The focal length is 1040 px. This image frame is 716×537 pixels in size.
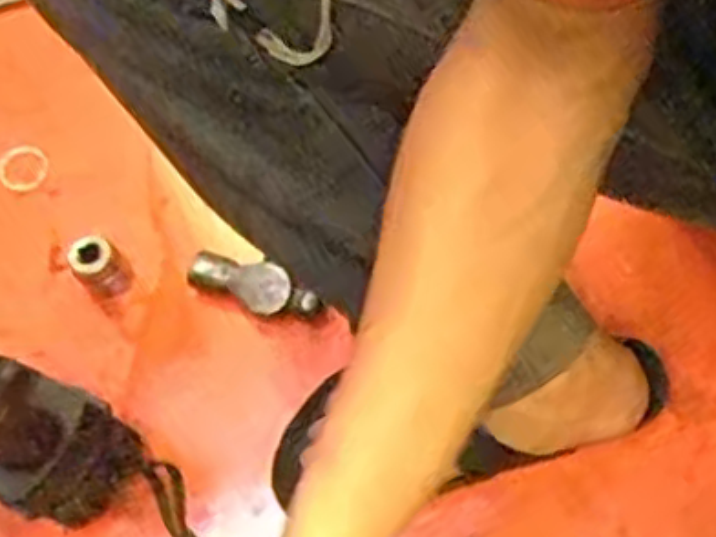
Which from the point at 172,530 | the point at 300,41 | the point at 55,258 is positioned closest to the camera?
the point at 300,41

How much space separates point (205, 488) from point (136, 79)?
14.28 inches

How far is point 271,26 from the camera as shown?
46.4 cm

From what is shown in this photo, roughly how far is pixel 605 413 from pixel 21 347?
1.451 feet

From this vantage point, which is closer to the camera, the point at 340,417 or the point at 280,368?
the point at 340,417

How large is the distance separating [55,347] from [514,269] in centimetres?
48.7

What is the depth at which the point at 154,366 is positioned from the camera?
801 millimetres

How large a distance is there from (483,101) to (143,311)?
476mm

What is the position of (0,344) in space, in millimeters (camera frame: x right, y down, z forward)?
(-264, 58, 830)

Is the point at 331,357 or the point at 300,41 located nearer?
the point at 300,41

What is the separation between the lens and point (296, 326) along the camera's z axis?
2.554ft

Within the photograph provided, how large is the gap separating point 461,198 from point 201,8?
0.143 meters

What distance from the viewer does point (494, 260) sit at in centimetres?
42.4

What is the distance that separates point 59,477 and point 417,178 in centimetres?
38.8

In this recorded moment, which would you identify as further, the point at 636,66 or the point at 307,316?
the point at 307,316

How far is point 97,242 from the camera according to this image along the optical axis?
0.791 m

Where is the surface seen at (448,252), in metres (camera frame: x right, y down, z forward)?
(0.037, -0.006, 0.420)

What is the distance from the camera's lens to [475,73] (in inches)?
16.25

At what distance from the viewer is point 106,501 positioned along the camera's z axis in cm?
74.3

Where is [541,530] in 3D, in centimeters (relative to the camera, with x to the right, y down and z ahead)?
(12.8, 18.3, 71.1)

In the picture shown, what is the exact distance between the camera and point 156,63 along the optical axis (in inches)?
19.30

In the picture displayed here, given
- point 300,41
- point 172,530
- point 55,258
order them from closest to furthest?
point 300,41 → point 172,530 → point 55,258

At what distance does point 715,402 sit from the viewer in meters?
0.717
